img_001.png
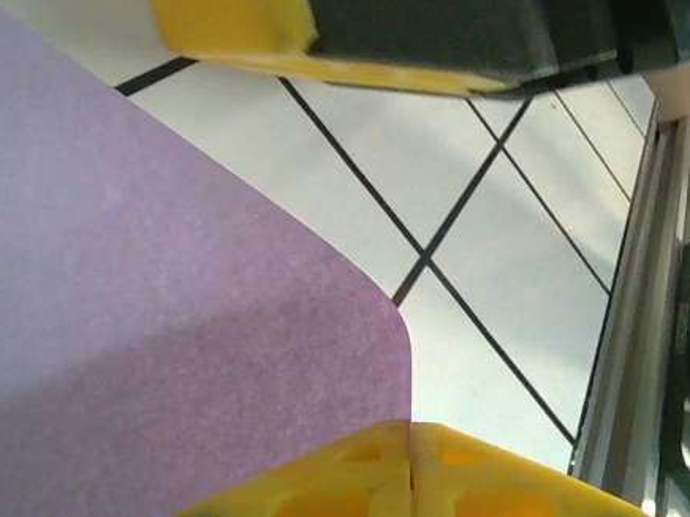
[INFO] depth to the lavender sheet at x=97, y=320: 0.142 m
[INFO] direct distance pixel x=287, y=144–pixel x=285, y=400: 0.085 m
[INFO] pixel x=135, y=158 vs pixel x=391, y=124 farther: pixel x=391, y=124
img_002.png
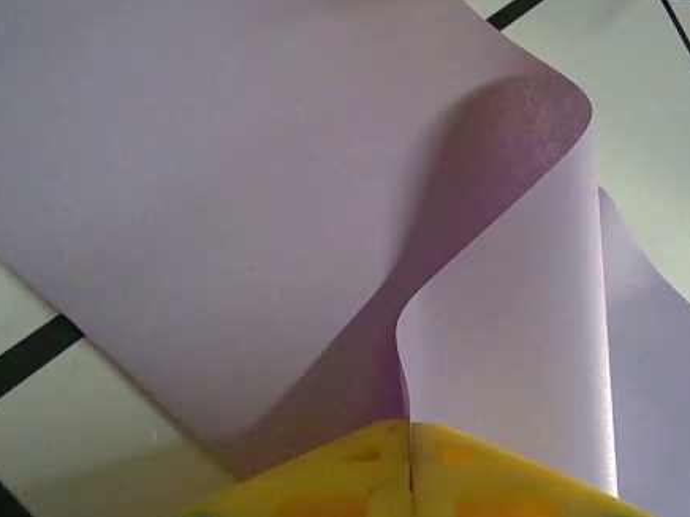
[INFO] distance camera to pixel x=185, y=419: 0.086 m
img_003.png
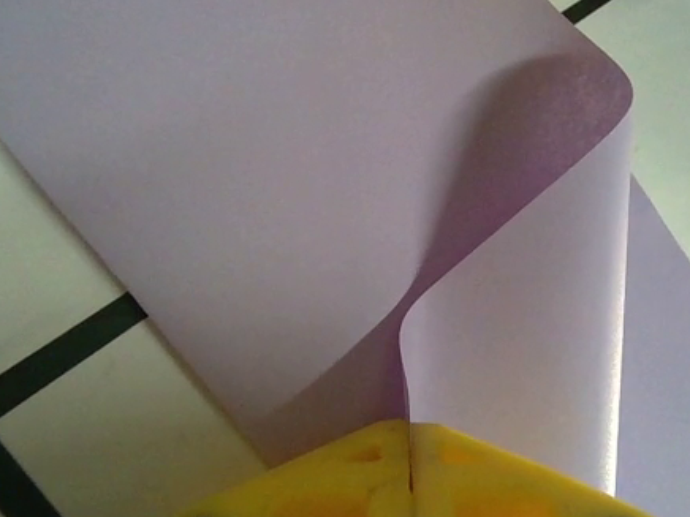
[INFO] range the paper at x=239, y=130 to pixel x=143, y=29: 0.018 m
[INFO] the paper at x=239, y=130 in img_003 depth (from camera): 0.088 m
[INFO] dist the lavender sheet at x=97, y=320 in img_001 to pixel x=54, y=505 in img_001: 0.037 m
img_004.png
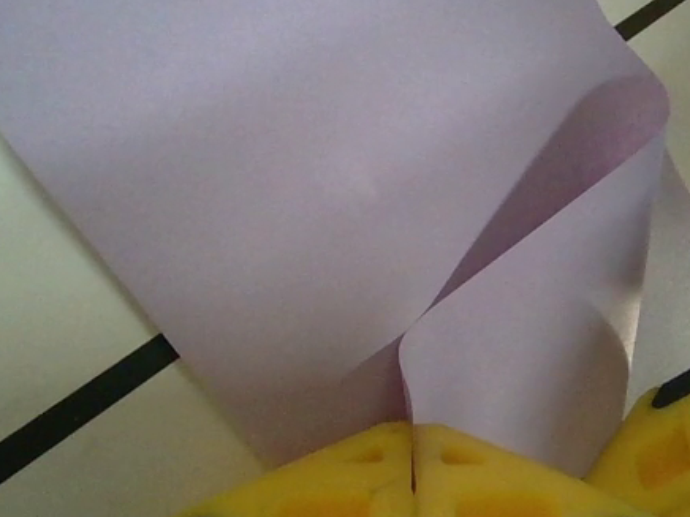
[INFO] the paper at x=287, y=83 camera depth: 0.087 m
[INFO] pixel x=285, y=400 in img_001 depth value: 0.158 m
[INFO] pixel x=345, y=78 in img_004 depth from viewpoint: 0.091 m
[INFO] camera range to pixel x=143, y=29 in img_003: 0.082 m
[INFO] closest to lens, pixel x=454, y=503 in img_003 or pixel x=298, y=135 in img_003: pixel x=454, y=503 in img_003
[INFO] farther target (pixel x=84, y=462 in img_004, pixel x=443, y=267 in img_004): pixel x=443, y=267 in img_004
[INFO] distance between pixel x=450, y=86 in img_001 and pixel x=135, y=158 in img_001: 0.088 m
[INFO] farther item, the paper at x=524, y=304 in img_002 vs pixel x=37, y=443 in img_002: the paper at x=524, y=304 in img_002
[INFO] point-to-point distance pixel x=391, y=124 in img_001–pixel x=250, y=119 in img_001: 0.069 m
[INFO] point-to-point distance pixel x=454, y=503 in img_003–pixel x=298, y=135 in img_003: 0.054 m
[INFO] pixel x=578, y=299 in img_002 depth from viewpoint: 0.124 m
